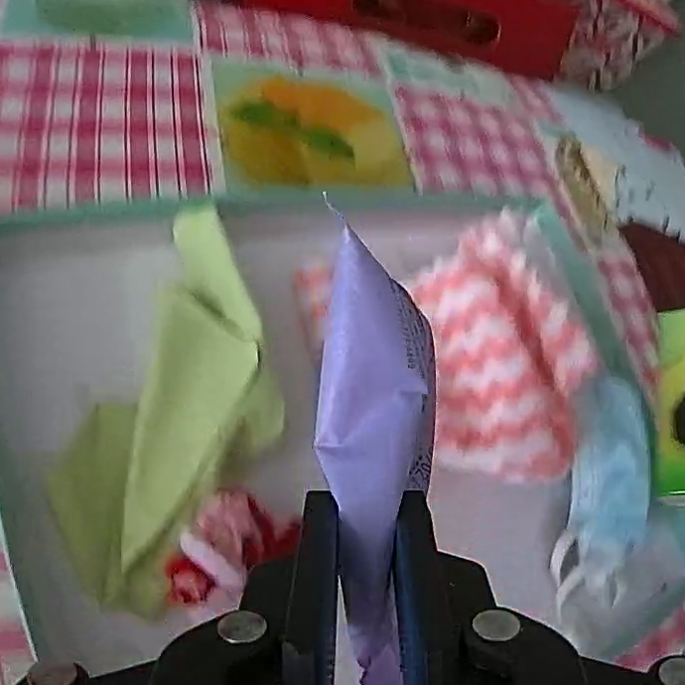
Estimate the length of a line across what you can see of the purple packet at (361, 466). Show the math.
Physical span: about 2.2 cm
Opposite edges: (320, 463), (430, 471)
Span in pixels = sqrt((430 - 320)^2 + (471 - 463)^2) = 110 px
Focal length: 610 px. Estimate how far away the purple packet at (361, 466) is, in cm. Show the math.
Distance = focal length * physical span / span in pixels = 610 * 2.2 / 110 = 12.2 cm
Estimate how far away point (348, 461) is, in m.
0.117
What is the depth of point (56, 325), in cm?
21.1
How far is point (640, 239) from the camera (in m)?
0.415
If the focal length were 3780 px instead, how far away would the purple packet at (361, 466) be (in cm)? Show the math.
Distance = focal length * physical span / span in pixels = 3780 * 2.2 / 110 = 75.6 cm
